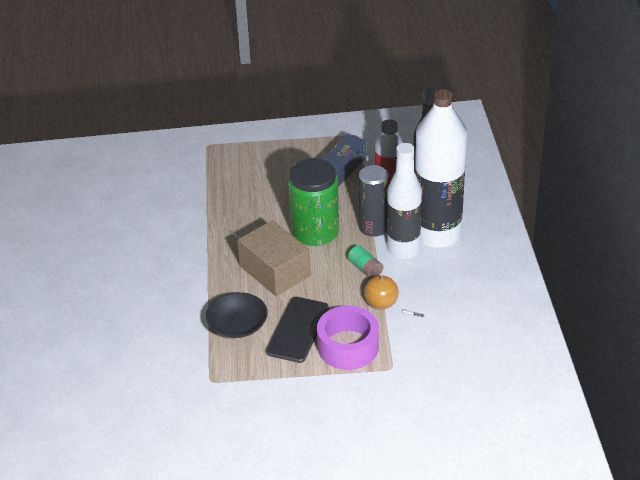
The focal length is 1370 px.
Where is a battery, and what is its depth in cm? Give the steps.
Position in the image: (365, 261)
Edge pixels: (351, 249), (379, 273)
Size in pixels = √((379 − 351)² + (273 − 249)²) = 37 px
Actual size ≈ 6.7 cm
Depth = focal length × actual size / size in pixels = 1370 × 6.7 / 37 = 248.1 cm
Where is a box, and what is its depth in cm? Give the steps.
Position in the image: (274, 257)
Edge pixels: (247, 234), (301, 280)
Size in pixels = √((301 − 247)² + (280 − 234)²) = 71 px
Actual size ≈ 12.6 cm
Depth = focal length × actual size / size in pixels = 1370 × 12.6 / 71 = 243.1 cm
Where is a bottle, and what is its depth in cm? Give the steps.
Position in the image: (404, 206)
Edge pixels: (387, 201), (421, 201)
Size in pixels = 421 − 387 = 34 px
Actual size ≈ 5.9 cm
Depth = focal length × actual size / size in pixels = 1370 × 5.9 / 34 = 237.7 cm
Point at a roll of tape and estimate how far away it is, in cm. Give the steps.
Position in the image: (348, 352)
Edge pixels: (348, 306), (348, 369)
Size in pixels = 369 − 306 = 63 px
Actual size ≈ 11.1 cm
Depth = focal length × actual size / size in pixels = 1370 × 11.1 / 63 = 241.4 cm
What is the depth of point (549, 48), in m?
4.435
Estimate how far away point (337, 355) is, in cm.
225.5
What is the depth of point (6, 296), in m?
2.427
